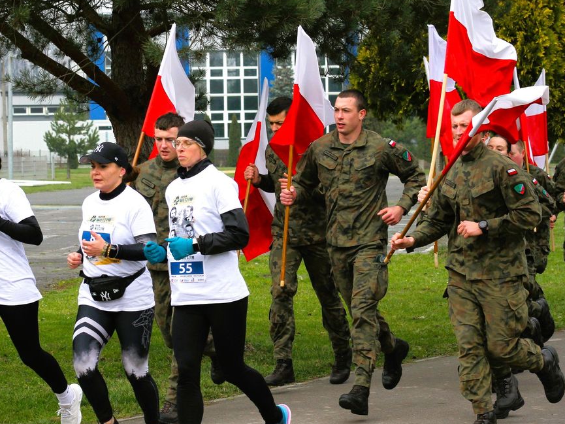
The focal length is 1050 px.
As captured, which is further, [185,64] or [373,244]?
[185,64]

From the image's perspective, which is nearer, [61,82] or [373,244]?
[373,244]

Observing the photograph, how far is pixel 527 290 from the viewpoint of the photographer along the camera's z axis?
7.38 meters

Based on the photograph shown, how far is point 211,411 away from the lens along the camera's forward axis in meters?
7.28

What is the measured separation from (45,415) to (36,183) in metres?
44.0

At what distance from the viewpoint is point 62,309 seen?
41.8 feet

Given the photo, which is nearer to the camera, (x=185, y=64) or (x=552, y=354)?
(x=552, y=354)

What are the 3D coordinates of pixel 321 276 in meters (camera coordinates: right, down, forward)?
(0.31, 0.51, 8.28)

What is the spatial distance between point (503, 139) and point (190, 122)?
299 centimetres

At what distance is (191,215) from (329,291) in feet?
8.96

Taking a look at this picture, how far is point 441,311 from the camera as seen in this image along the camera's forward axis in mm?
12497

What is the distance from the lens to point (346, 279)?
7.51m

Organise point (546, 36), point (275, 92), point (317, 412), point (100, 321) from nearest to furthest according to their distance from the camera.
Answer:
point (100, 321)
point (317, 412)
point (546, 36)
point (275, 92)

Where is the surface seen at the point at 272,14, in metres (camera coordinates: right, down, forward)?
(-0.07, -1.44, 7.64)

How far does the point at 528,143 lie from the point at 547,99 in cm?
112

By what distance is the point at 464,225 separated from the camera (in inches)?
241

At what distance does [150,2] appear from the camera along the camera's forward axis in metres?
7.87

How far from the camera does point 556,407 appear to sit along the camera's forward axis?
710cm

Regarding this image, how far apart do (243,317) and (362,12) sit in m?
3.42

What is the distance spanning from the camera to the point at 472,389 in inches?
245

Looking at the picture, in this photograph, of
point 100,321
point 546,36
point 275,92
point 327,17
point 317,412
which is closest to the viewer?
point 100,321

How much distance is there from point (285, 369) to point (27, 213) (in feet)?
8.97

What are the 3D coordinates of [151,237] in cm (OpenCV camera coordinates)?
(-74, 14, 599)
